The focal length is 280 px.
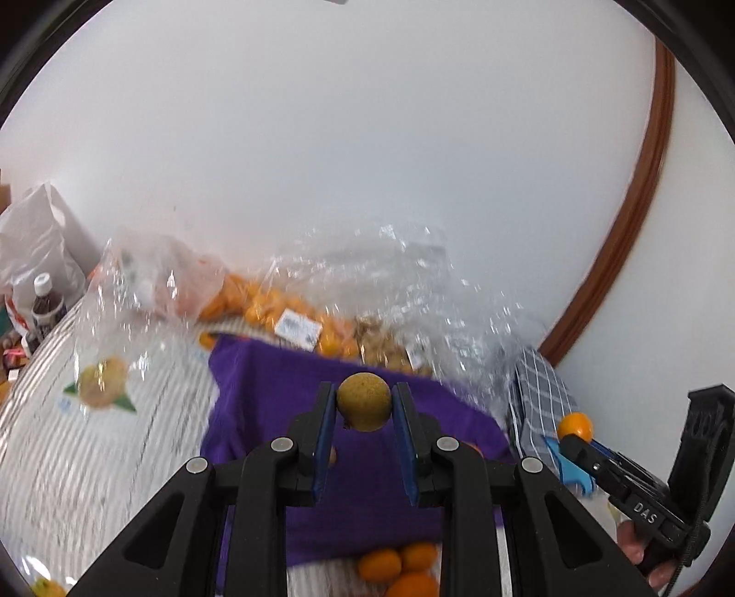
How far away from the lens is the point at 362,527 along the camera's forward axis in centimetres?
19.3

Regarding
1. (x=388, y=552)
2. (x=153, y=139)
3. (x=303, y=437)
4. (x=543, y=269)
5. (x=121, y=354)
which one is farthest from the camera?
(x=543, y=269)

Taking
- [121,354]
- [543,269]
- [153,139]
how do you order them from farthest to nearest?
1. [543,269]
2. [153,139]
3. [121,354]

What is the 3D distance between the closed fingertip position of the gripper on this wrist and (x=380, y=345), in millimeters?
280

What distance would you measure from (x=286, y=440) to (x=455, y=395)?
1.106ft

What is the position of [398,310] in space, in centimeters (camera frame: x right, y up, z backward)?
(5.4, 1.2, -43.0)

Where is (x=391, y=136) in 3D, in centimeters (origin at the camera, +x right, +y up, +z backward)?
(4.0, 26.3, -34.7)

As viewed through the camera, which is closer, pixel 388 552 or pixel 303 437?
pixel 303 437

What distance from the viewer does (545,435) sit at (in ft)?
1.25

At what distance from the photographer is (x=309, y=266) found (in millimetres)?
403

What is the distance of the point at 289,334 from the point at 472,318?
0.879 ft

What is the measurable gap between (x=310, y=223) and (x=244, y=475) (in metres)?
0.39

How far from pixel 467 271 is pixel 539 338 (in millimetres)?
353

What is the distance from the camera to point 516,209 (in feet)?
1.45

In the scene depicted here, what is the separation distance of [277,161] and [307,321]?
0.23 meters

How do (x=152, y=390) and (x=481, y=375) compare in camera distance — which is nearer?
(x=152, y=390)

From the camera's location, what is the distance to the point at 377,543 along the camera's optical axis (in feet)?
0.52

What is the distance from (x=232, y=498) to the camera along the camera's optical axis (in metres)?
0.06

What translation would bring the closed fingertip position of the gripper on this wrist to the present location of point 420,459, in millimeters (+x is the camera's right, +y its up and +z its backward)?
(16, -5, 59)

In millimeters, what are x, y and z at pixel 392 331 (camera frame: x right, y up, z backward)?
(43, -19, -418)

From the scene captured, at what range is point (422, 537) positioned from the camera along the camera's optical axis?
0.17 meters

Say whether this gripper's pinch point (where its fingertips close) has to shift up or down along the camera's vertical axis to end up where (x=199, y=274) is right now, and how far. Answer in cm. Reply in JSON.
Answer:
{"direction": "up", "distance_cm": 8.9}

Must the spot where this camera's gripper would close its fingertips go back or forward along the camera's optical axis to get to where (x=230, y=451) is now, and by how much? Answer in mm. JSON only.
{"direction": "forward", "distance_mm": 48}

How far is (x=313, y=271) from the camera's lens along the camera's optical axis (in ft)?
1.33

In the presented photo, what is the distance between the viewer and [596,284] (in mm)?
530

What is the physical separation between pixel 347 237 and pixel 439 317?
18.4 cm
